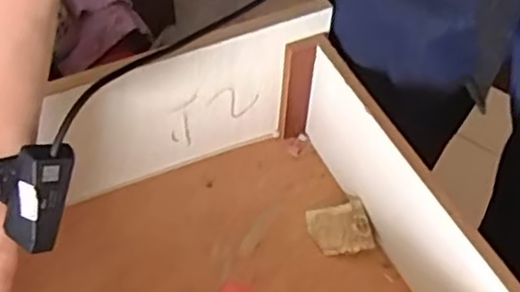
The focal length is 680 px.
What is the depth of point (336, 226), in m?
0.622
